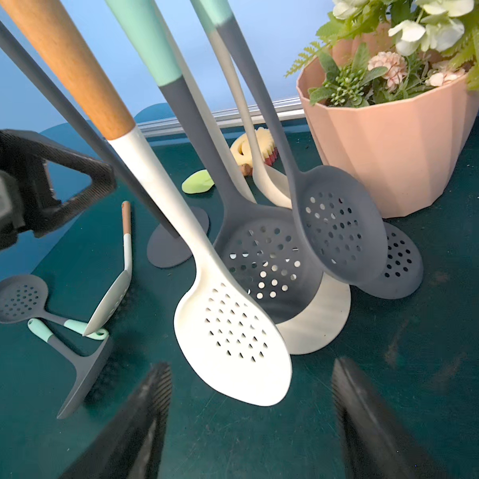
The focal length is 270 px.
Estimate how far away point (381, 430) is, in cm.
6.6
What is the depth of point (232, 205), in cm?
22.5
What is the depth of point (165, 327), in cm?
41.9
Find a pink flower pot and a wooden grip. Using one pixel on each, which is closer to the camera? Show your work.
Pink flower pot: pixel (398, 143), depth ≈ 27.5 cm
Wooden grip: pixel (41, 17), depth ≈ 10.4 cm
Depths: 10.4 < 27.5
Closer: wooden grip
